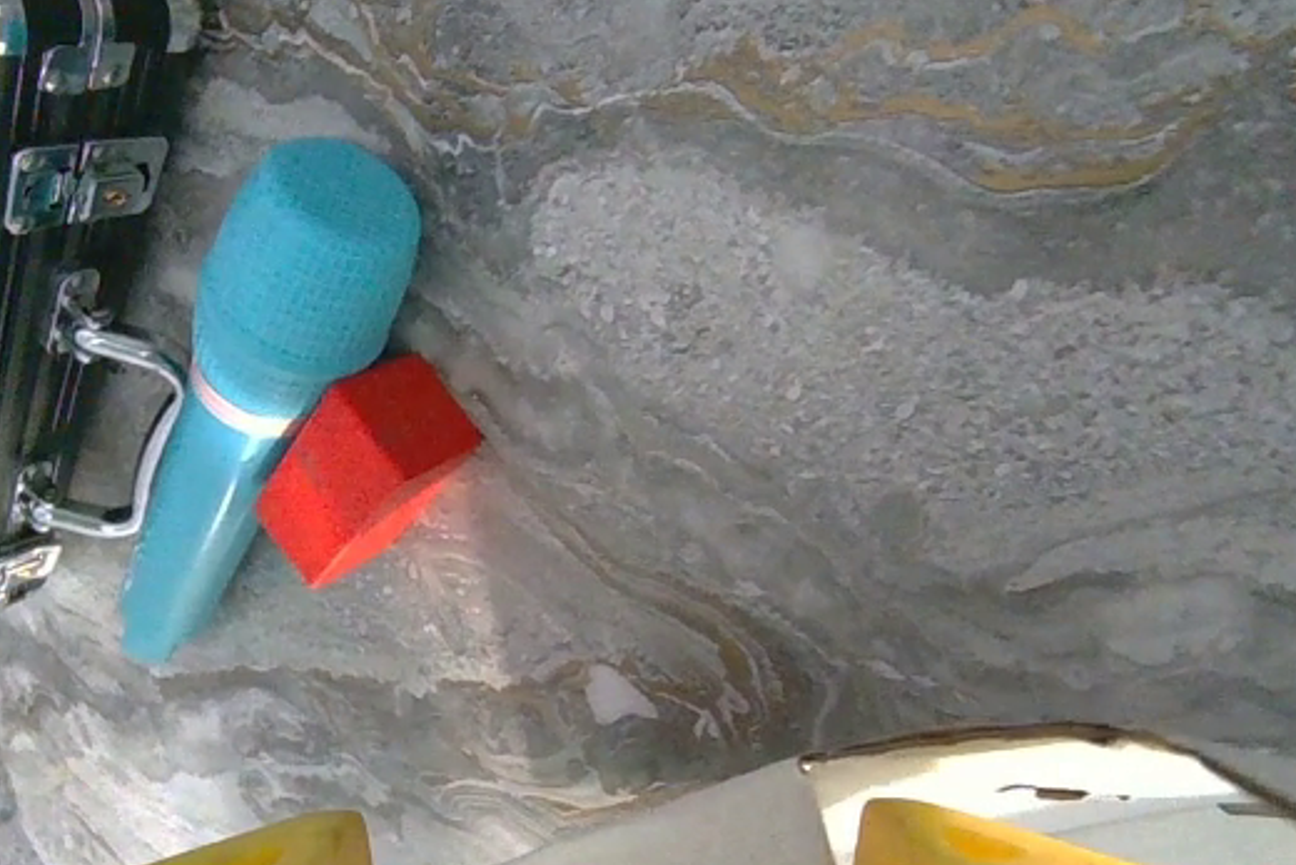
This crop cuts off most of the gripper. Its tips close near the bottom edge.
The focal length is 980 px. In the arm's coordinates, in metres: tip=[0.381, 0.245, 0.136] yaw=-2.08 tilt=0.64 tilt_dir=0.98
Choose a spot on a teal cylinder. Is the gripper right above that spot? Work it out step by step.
Teal cylinder: at (265, 385)
Going straight down, the gripper lands at: (984, 475)
Error right in the image ≈ -0.153 m
Error up in the image ≈ 0.005 m
Image right, in the arm's axes = (cos(yaw), sin(yaw)) = (cos(-2.08), sin(-2.08)) = (-0.487, -0.873)
Image up, in the arm's axes = (-sin(yaw), cos(yaw)) = (0.873, -0.487)
Move = error right × image right + error up × image up = -0.153 × (-0.487, -0.873) + 0.005 × (0.873, -0.487) = (0.079, 0.131) m
Goal = tip + move = (0.381, 0.245) + (0.079, 0.131) = (0.460, 0.376) m
Length of the move = √(0.079² + 0.131²) = 0.153 m
Lined up (within 0.02 m)? 0.153 ≥ 0.02, so no
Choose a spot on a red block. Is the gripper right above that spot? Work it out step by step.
Red block: at (365, 472)
Going straight down, the gripper lands at: (984, 475)
Error right in the image ≈ -0.133 m
Error up in the image ≈ -0.016 m
Image right, in the arm's axes = (cos(yaw), sin(yaw)) = (cos(-2.08), sin(-2.08)) = (-0.487, -0.873)
Image up, in the arm's axes = (-sin(yaw), cos(yaw)) = (0.873, -0.487)
Move = error right × image right + error up × image up = -0.133 × (-0.487, -0.873) + (-0.016) × (0.873, -0.487) = (0.051, 0.124) m
Goal = tip + move = (0.381, 0.245) + (0.051, 0.124) = (0.432, 0.369) m
Length of the move = √(0.051² + 0.124²) = 0.134 m
Lined up (within 0.02 m)? 0.134 ≥ 0.02, so no
